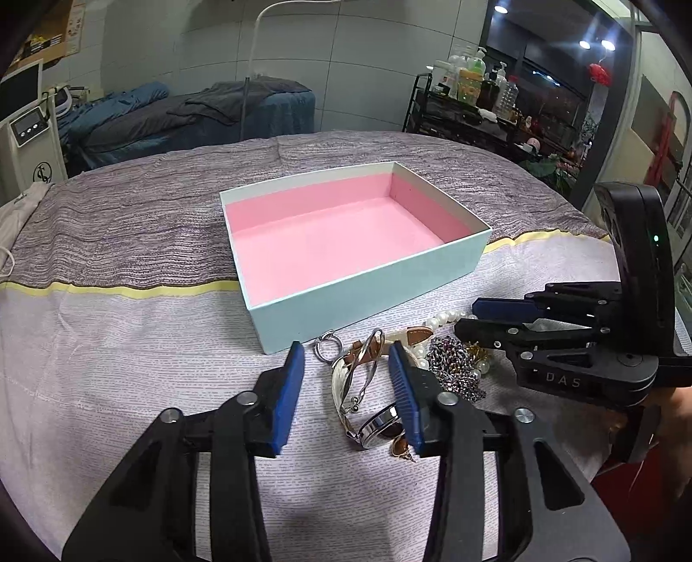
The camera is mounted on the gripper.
Query: Estimate how far from the lens the cloth-covered counter at (130, 346) is. In cm, please.
Result: The depth is 14.0 cm.
Query: Could you estimate how much farther pixel (141, 213) is from the camera than pixel (398, 497) in cm?
Result: Estimated 14.9 cm.
Query: camera to pixel (256, 445) longer than camera to pixel (513, 118)? Write 1 for yes and 0 for no.
Result: 0
Query: ok so pixel (449, 135) and pixel (488, 480), which one is further away from the camera in this shot
Result: The farther one is pixel (449, 135).
Query: Distance of pixel (267, 195) from the lens in cm?
Result: Around 24.2 cm.
